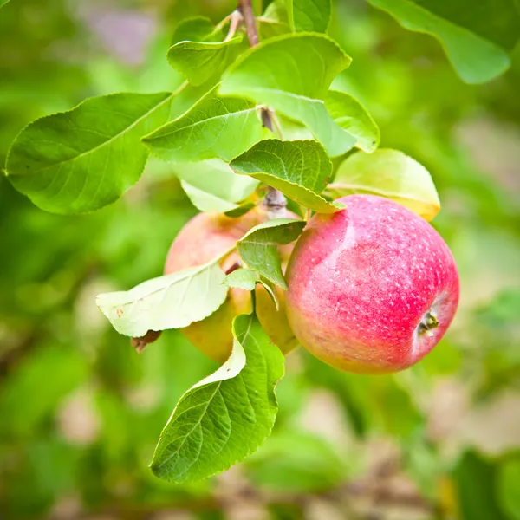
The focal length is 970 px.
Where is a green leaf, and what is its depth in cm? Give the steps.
Position in the image: (224, 410)
Edge pixels: (173, 481), (270, 342)
Size in pixels = sqrt((270 - 173)^2 + (481 - 342)^2) = 169 px
Actual size ≈ 6.6 cm
Depth = focal length * actual size / size in pixels = 970 * 6.6 / 169 = 37.9 cm
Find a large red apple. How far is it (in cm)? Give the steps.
Position in the image: (370, 287)
Edge pixels: (363, 372), (379, 197)
Size in pixels = sqrt((379 - 363)^2 + (372 - 197)^2) = 176 px
Actual size ≈ 7.1 cm
Depth = focal length * actual size / size in pixels = 970 * 7.1 / 176 = 39.1 cm
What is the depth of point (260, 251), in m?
0.39
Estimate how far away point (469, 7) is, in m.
0.49
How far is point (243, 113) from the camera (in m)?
0.39
